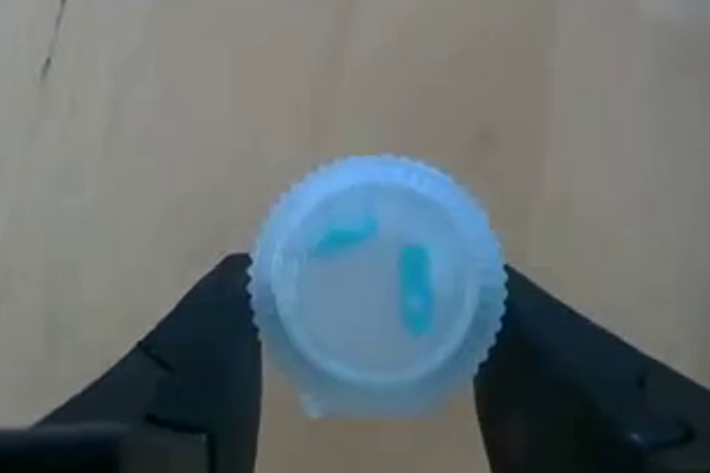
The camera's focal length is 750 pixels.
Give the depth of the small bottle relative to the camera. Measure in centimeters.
Close to 9.4 cm.

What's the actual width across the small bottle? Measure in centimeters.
I'd say 3.2 cm.

